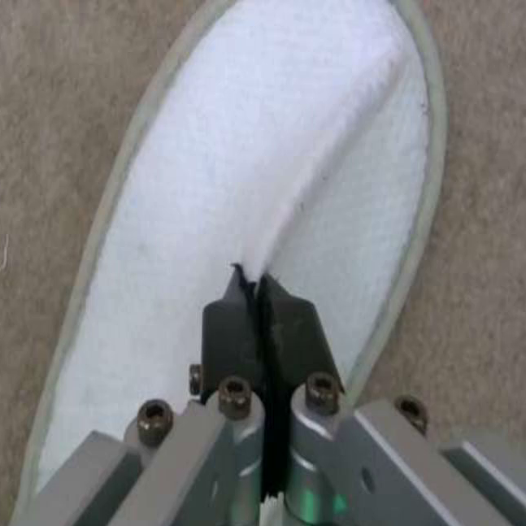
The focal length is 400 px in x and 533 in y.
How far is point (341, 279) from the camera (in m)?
0.156
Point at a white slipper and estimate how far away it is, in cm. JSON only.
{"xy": [281, 153], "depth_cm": 16.2}
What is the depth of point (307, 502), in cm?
9.1
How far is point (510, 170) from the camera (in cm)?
15.3
